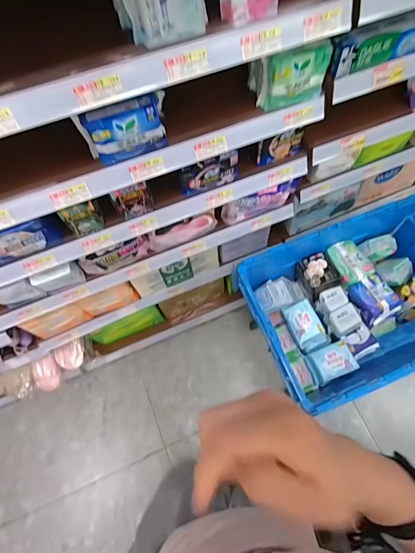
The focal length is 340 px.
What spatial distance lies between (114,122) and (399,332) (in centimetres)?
106.4

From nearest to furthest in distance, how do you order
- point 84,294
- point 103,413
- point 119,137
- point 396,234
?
point 119,137, point 84,294, point 396,234, point 103,413

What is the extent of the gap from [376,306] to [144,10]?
86.8cm

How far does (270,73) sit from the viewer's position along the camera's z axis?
1.891ft

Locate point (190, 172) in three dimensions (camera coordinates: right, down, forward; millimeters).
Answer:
(-34, -218, 709)

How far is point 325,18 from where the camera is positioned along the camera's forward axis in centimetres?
49.4

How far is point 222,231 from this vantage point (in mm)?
976

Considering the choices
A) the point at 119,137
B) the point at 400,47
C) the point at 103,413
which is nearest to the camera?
the point at 119,137

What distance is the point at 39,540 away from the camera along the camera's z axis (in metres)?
1.395

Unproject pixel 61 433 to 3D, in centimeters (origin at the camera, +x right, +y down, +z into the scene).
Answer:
(-63.0, 67.9, 154.3)

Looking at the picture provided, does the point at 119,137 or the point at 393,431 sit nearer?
the point at 119,137

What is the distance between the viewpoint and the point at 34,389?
1389 millimetres

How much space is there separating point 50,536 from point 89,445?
0.316m

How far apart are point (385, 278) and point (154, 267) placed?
2.294 feet

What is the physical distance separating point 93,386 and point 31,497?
0.513m

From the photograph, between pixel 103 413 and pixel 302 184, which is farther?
pixel 103 413

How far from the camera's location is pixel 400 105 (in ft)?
2.644

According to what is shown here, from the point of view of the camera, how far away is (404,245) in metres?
1.061

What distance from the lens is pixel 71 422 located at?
1.553 m

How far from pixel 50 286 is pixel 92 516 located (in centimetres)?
106.7

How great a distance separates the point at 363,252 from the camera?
1.018 metres

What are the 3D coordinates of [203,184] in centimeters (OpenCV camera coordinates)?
(-0.8, -20.6, 75.3)

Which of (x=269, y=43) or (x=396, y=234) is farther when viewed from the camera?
(x=396, y=234)
